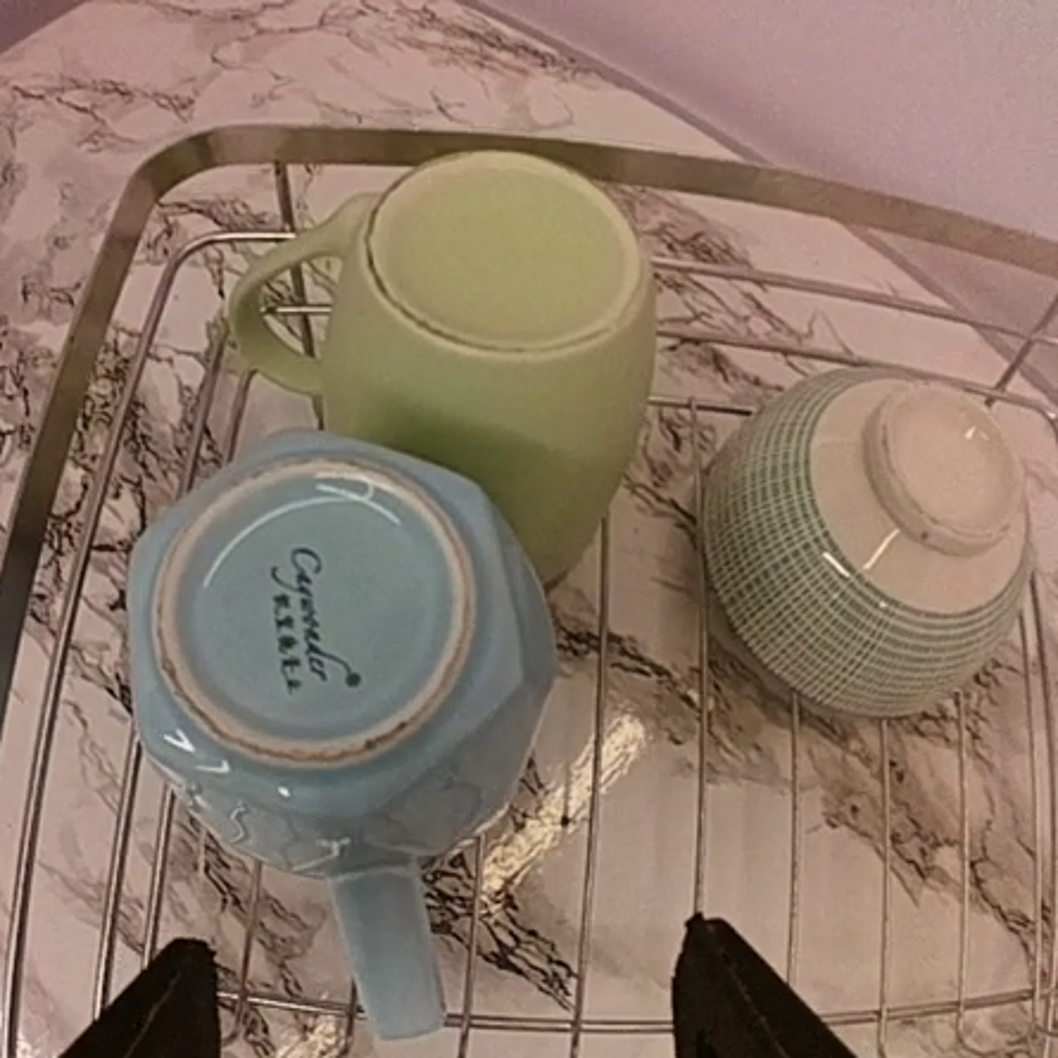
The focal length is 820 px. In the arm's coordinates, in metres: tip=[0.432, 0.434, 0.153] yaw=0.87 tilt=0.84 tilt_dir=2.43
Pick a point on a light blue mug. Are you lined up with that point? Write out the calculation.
Light blue mug: pixel (341, 635)
Going straight down, the gripper lands at: (436, 950)
Error right in the image ~ -0.013 m
Error up in the image ~ 0.047 m
Image right, in the arm's axes = (cos(yaw), sin(yaw)) = (cos(0.87), sin(0.87)) = (0.645, 0.764)
Image up, in the arm's axes = (-sin(yaw), cos(yaw)) = (-0.764, 0.645)
Move = error right * image right + error up * image up = -0.013 * (0.645, 0.764) + 0.047 * (-0.764, 0.645) = (-0.044, 0.020) m
New position = tip + move = (0.432, 0.434) + (-0.044, 0.020) = (0.388, 0.454) m
Distance to move = sqrt((-0.044)**2 + 0.020**2) = 0.048 m
Lined up (within 0.02 m)? 0.048 >= 0.02, so no
